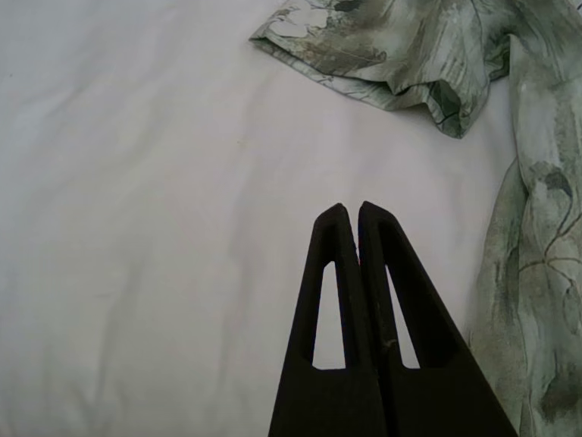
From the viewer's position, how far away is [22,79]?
0.358m

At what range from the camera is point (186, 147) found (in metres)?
0.309

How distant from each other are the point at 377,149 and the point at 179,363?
0.165m

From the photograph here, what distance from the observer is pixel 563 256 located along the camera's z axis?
8.72 inches

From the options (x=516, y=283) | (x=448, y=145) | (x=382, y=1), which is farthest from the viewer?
(x=382, y=1)

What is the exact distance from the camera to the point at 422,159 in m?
0.293

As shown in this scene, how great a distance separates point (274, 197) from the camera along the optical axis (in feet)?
0.932

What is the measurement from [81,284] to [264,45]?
0.658ft

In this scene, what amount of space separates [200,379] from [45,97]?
226 mm

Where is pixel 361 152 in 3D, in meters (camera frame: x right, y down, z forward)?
(0.042, -0.039, 0.299)

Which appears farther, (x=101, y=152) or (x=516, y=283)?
(x=101, y=152)

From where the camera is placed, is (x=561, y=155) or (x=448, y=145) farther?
(x=448, y=145)

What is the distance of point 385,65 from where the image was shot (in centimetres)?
33.1

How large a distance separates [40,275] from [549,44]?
0.317m

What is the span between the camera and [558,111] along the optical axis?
0.253 metres

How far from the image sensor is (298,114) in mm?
319

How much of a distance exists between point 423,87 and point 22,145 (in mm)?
255

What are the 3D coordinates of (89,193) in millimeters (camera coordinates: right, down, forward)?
(-120, -14, 299)

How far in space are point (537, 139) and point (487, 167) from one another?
4.0cm

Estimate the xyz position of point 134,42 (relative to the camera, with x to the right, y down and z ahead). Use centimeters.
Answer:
(-11.2, -12.5, 36.6)

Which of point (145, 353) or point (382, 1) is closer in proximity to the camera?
point (145, 353)

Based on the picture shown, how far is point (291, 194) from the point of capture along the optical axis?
28.4cm

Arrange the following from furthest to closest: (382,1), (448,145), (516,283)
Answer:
(382,1), (448,145), (516,283)
